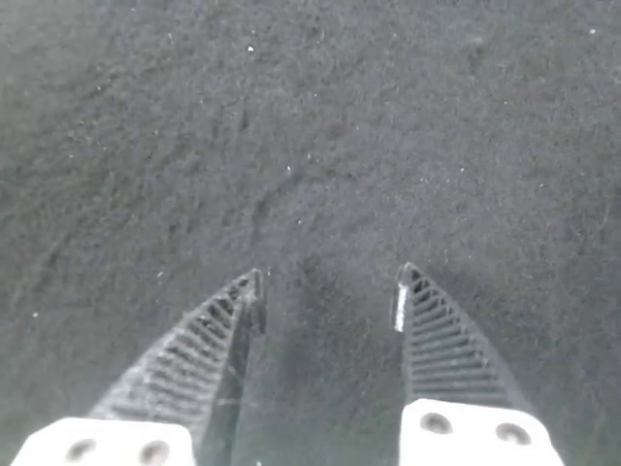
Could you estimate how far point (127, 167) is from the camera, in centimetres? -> 15.0 centimetres
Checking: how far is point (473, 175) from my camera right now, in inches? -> 5.9 inches
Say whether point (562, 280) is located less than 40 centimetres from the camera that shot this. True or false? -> true
